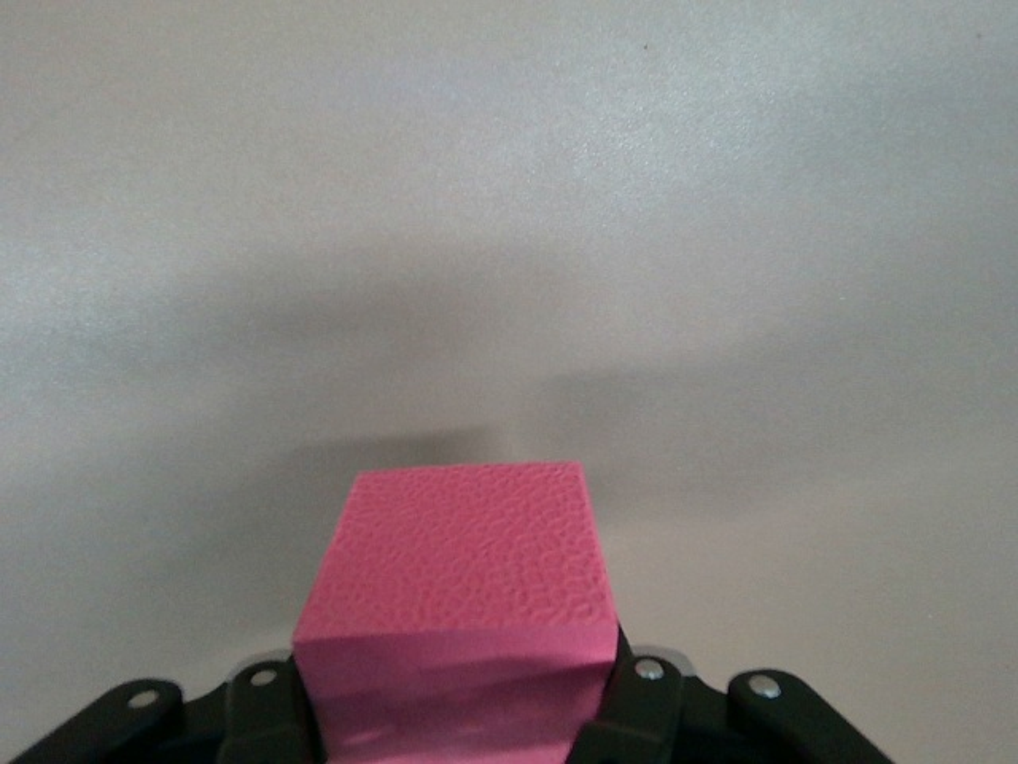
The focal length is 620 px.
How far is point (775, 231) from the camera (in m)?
0.222
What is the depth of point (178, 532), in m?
0.243
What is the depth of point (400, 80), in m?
0.203
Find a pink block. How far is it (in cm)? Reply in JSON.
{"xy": [457, 632], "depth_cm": 10.9}
